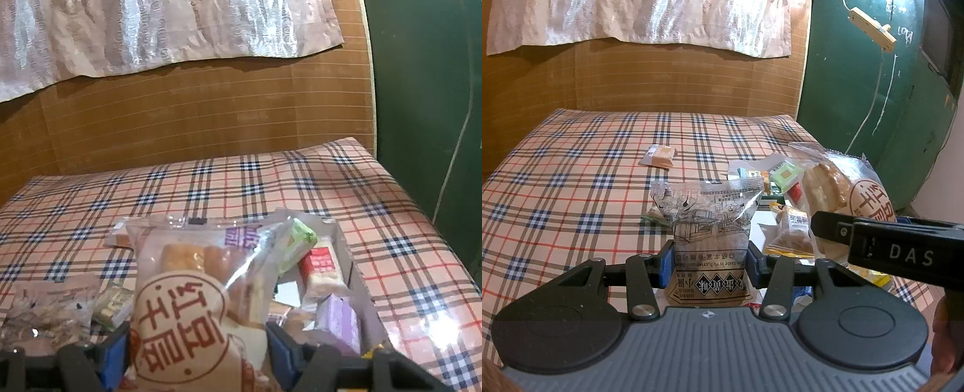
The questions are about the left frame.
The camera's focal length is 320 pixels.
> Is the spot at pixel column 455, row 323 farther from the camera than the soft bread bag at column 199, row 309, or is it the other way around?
spot at pixel column 455, row 323
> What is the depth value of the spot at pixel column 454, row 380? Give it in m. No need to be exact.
0.23
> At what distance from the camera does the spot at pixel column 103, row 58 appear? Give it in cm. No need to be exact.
78
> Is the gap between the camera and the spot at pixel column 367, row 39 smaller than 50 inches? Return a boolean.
true
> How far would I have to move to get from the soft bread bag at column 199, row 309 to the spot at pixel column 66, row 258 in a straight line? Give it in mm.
429
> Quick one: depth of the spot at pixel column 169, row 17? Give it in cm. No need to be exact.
77
